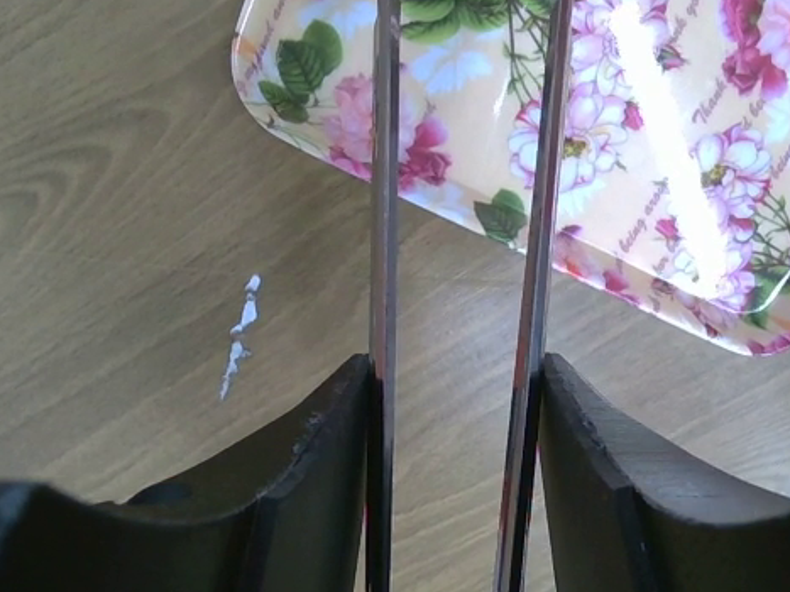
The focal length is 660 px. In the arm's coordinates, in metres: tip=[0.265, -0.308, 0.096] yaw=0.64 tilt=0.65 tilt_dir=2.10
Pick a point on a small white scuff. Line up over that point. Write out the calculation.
Small white scuff: at (247, 318)
Where the gripper would land: (437, 284)
Gap right in the image ~ -0.066 m
Gap up in the image ~ -0.010 m
Image right, in the arm's axes = (cos(yaw), sin(yaw)) = (cos(0.64), sin(0.64)) = (0.802, 0.597)
Image up, in the arm's axes = (-sin(yaw), cos(yaw)) = (-0.597, 0.802)
Move = gap right * image right + gap up * image up = -0.066 * (0.802, 0.597) + (-0.010) * (-0.597, 0.802) = (-0.047, -0.047) m
Target = tip + move = (0.265, -0.308) + (-0.047, -0.047) = (0.218, -0.355) m
Distance to move = sqrt((-0.047)**2 + (-0.047)**2) = 0.066 m
Lined up already (within 0.02 m)? 0.066 >= 0.02, so no
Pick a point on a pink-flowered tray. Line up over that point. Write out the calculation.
Pink-flowered tray: at (782, 39)
Where the gripper would land: (437, 284)
Gap right in the image ~ 0.114 m
Gap up in the image ~ 0.081 m
Image right, in the arm's axes = (cos(yaw), sin(yaw)) = (cos(0.64), sin(0.64)) = (0.802, 0.597)
Image up, in the arm's axes = (-sin(yaw), cos(yaw)) = (-0.597, 0.802)
Move = gap right * image right + gap up * image up = 0.114 * (0.802, 0.597) + 0.081 * (-0.597, 0.802) = (0.043, 0.133) m
Target = tip + move = (0.265, -0.308) + (0.043, 0.133) = (0.308, -0.175) m
Distance to move = sqrt(0.043**2 + 0.133**2) = 0.140 m
Lined up already (within 0.02 m)? 0.140 >= 0.02, so no
